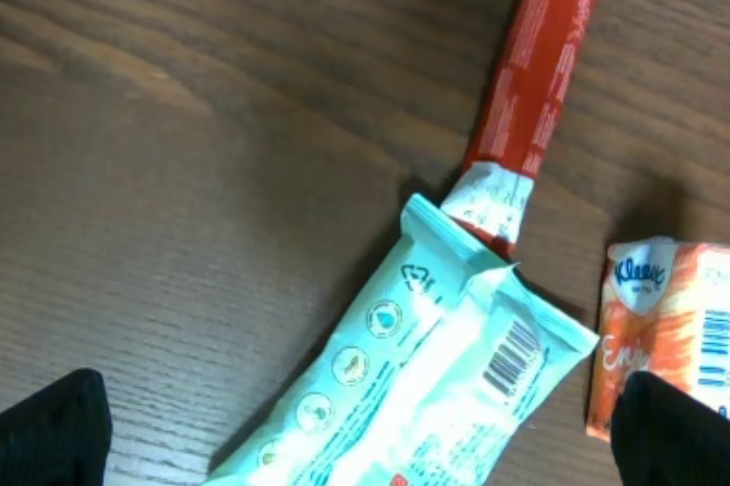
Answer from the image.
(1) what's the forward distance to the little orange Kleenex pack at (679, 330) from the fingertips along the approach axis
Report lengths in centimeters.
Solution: 8.4 centimeters.
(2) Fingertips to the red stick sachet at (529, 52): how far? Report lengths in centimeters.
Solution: 18.0 centimeters.
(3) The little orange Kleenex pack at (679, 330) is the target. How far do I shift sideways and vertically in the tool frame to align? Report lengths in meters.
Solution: 0.102 meters right, 0.054 meters down.
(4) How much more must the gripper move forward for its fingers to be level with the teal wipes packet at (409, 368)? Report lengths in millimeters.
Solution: 90 millimeters.
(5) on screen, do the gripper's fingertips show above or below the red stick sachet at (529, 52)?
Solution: Below.
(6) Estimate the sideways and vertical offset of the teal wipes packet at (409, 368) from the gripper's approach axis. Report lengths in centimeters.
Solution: 1.8 centimeters right, 7.5 centimeters down.
